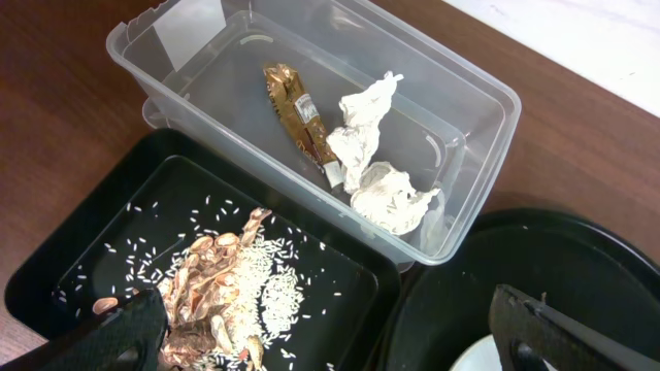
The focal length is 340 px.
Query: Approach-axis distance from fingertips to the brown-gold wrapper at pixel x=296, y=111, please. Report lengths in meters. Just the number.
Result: 0.28
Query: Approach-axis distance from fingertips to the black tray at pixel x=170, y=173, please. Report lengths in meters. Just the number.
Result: 0.23
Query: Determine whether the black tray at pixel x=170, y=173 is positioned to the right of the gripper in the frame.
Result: nope
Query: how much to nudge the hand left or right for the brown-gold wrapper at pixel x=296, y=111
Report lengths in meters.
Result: left 0.04
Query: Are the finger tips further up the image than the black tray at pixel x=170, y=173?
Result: nope
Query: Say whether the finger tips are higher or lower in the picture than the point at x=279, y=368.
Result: higher
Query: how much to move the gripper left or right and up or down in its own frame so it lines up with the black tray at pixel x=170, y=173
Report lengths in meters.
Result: left 0.16, down 0.06
